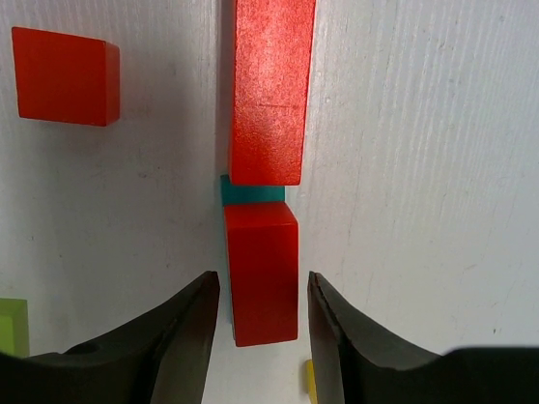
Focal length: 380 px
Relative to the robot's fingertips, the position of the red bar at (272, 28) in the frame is higher.
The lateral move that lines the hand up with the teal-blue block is 0.4 inches to the left.
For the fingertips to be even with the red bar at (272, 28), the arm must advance 1.7 inches.
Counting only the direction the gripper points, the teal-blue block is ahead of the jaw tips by 1.1 inches.
